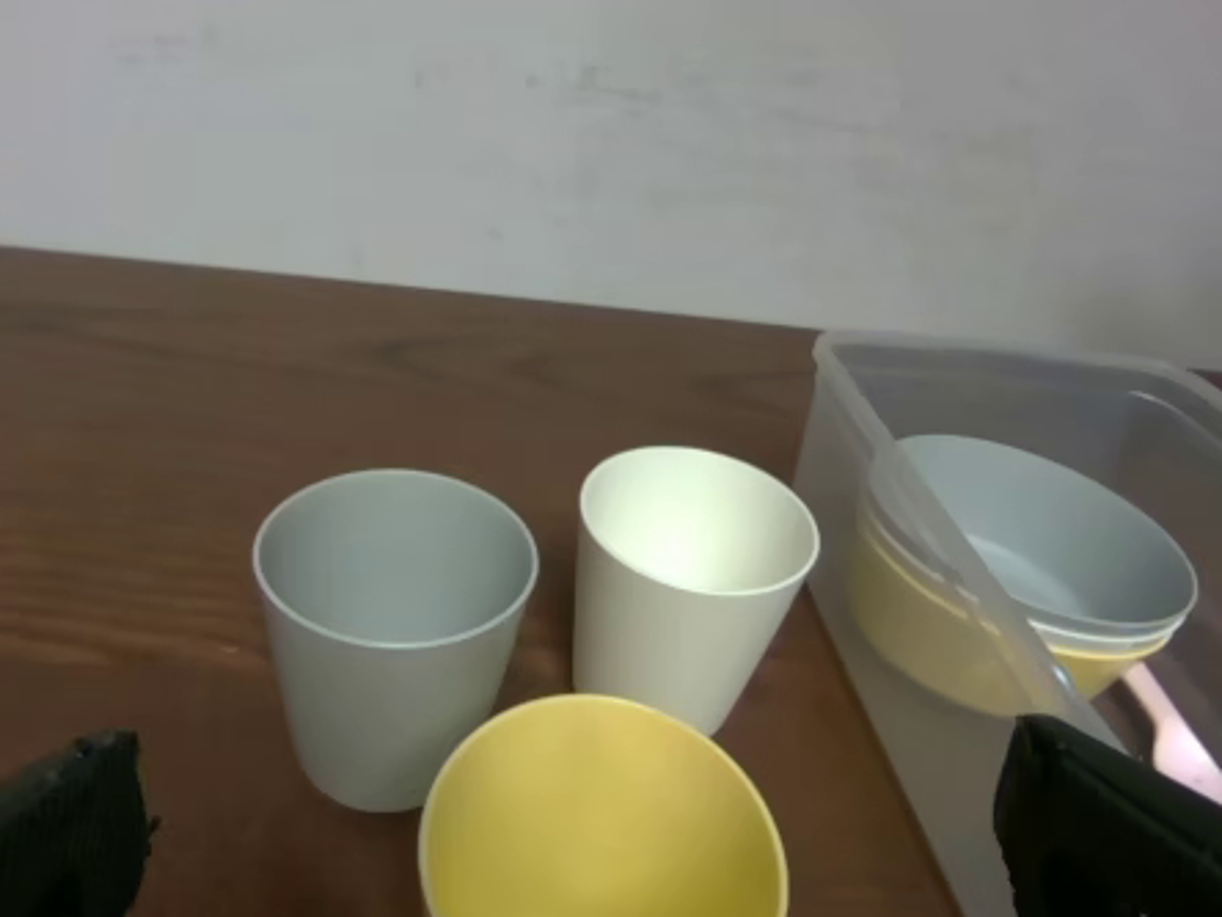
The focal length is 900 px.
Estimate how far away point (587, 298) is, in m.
0.607
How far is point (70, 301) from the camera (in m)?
0.523
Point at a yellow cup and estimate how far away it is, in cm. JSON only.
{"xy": [598, 838], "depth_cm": 22.6}
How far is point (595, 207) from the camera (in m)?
0.571
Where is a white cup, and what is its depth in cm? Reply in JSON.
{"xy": [697, 538], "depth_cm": 32.2}
